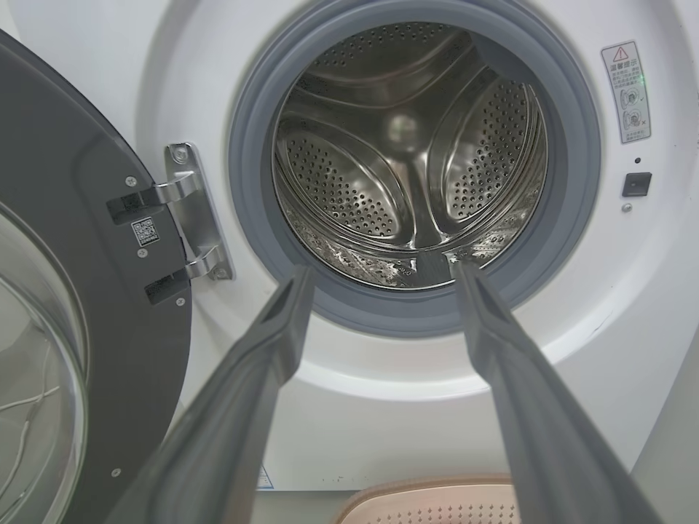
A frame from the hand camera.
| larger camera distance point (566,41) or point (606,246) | point (606,246) |
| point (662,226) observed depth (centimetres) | 30.2 |
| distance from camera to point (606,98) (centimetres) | 27.0 |
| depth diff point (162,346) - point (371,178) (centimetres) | -37.7 |
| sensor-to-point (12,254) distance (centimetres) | 25.2 |
